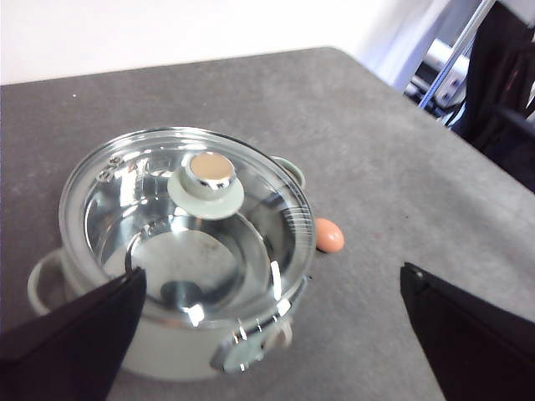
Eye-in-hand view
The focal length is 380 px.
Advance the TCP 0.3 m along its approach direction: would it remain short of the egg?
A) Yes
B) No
A

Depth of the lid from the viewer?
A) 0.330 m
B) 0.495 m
A

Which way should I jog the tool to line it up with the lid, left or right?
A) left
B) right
A

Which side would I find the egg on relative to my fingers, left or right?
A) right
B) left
A

